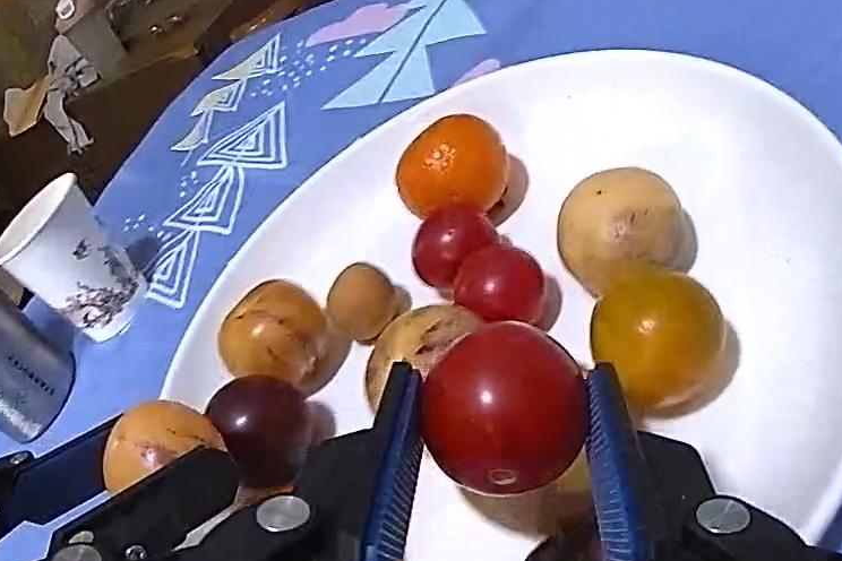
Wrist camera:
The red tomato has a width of 3 centimetres.
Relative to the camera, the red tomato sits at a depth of 11 centimetres.
